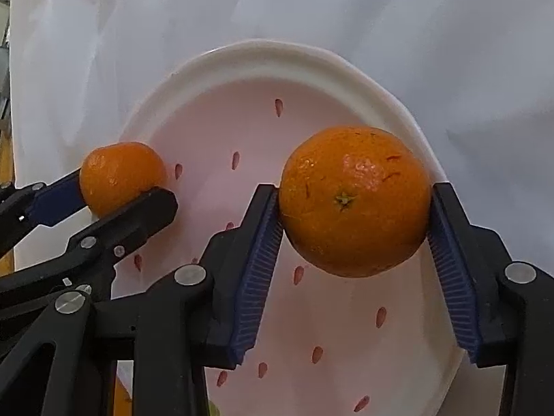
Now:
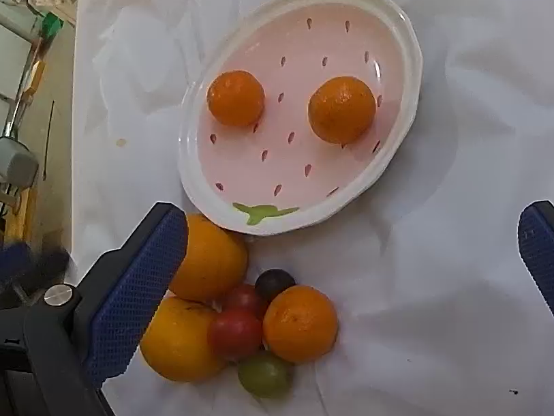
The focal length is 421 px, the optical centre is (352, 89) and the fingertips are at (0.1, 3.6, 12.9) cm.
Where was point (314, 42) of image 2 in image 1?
[285, 143]
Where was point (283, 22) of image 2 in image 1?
[235, 93]
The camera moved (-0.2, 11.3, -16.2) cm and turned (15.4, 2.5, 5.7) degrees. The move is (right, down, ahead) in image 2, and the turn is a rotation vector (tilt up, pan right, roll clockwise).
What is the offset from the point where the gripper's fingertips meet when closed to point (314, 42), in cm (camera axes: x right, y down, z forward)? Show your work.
Match in image 1: (285, 143)
Lens distortion: small
Without the rotation = (285, 143) rotated by (-15.4, -2.5, -5.7) degrees = (272, 274)
Disparity in y = 274 - 42 = 232 px
Pixels from centre = 274 - 89 = 185 px
Depth = (focal length × move down - pixels from centre × move ahead) / disparity = (421 × 11.3 - 185 × (-16.2)) / 232 = (4757.3 - (-2997)) / 232 = 7754.3 / 232 = 33.4 cm
Right of the camera = (x - centre x) × depth / focal length = (314 - 352) × 33.4 / 421 = -3.0 cm
Down from the camera = (y - centre y) × depth / focal length = (42 - 89) × 33.4 / 421 = -3.7 cm
Offset = (right, down, depth) - fingertips = (-3.0, -3.7, 33.4) - (0.1, 3.6, 12.9) = (-3.1, -7.3, 20.5) cm
Between the fingers? no
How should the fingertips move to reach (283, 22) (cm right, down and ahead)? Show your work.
Match in image 1: (235, 93)
Lens distortion: small
Without the rotation = (235, 93) rotated by (-15.4, -2.5, -5.7) degrees = (216, 224)
Disparity in y = 224 - 22 = 202 px
Pixels from centre = 224 - 89 = 135 px
Depth = (focal length × move down - pixels from centre × move ahead) / disparity = (421 × 11.3 - 135 × (-16.2)) / 202 = (4757.3 - (-2187)) / 202 = 6944.3 / 202 = 34.4 cm
Right of the camera = (x - centre x) × depth / focal length = (283 - 352) × 34.4 / 421 = -5.6 cm
Down from the camera = (y - centre y) × depth / focal length = (22 - 89) × 34.4 / 421 = -5.5 cm
Offset = (right, down, depth) - fingertips = (-5.6, -5.5, 34.4) - (0.1, 3.6, 12.9) = (-5.7, -9.1, 21.5) cm
Between the fingers? no
